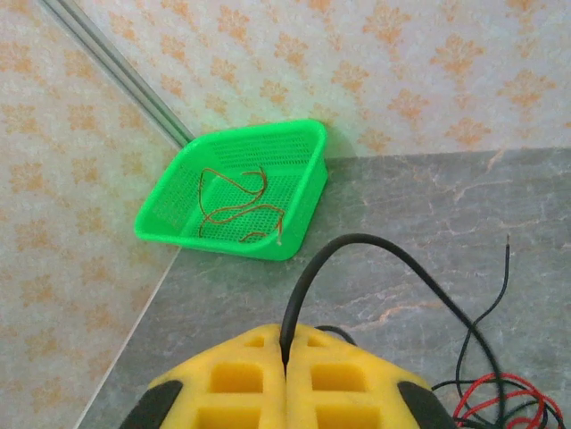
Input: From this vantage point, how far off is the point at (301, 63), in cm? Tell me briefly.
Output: From the viewpoint of this photo, the point at (301, 63) is 51.9 cm away.
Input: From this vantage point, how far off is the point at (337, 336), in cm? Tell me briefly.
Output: From the viewpoint of this photo, the point at (337, 336) is 45.3 cm away.
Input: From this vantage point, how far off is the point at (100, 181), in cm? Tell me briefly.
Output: From the viewpoint of this photo, the point at (100, 181) is 66.2 cm away.
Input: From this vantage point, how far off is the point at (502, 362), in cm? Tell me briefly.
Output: From the viewpoint of this photo, the point at (502, 362) is 35.2 cm away.
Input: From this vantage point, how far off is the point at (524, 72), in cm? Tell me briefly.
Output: From the viewpoint of this photo, the point at (524, 72) is 40.6 cm away.
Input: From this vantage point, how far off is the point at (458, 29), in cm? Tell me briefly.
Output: From the viewpoint of this photo, the point at (458, 29) is 39.5 cm away.
